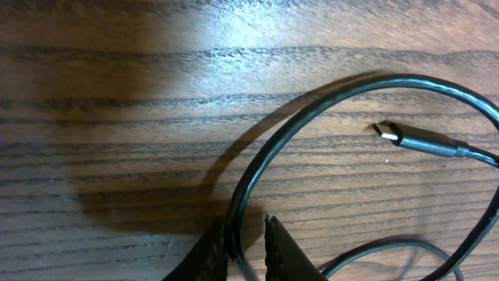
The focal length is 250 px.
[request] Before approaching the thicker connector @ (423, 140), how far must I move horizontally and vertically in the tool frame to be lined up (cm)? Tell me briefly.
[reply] You'd move 7.6 cm right and 2.4 cm up.
